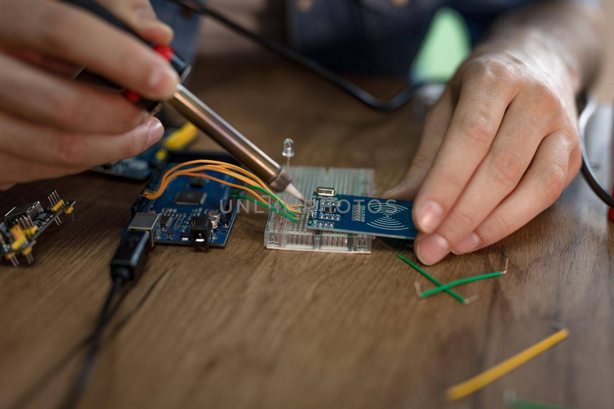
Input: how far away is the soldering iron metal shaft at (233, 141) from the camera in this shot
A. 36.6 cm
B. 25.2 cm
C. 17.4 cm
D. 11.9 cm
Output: B. 25.2 cm
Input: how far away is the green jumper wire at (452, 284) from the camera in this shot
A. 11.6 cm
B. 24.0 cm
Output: B. 24.0 cm
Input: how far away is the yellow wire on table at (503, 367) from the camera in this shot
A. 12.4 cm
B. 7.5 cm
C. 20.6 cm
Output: C. 20.6 cm
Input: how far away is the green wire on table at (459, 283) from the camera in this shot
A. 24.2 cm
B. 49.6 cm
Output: A. 24.2 cm
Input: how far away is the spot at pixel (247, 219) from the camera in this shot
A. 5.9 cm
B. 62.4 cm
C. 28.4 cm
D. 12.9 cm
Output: C. 28.4 cm
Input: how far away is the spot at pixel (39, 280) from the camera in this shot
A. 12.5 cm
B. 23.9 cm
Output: B. 23.9 cm
